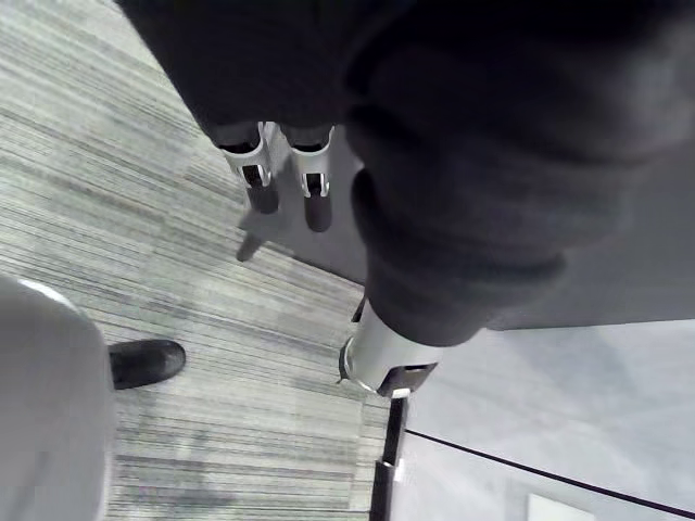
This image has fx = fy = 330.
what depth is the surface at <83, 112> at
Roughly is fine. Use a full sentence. The estimated depth of the surface at <83, 112> from the camera is 53cm.
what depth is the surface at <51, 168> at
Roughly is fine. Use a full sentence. The estimated depth of the surface at <51, 168> from the camera is 50cm.
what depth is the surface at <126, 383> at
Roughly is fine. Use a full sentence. The estimated depth of the surface at <126, 383> from the camera is 49cm.
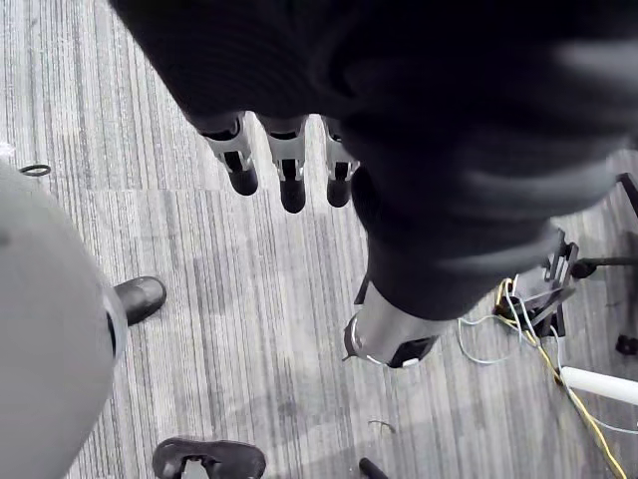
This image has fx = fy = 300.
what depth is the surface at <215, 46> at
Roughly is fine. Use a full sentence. The estimated depth of the surface at <215, 46> from the camera is 6cm.
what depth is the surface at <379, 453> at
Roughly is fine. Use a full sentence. The estimated depth of the surface at <379, 453> from the camera is 71cm.
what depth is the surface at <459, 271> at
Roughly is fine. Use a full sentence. The estimated depth of the surface at <459, 271> from the camera is 8cm.
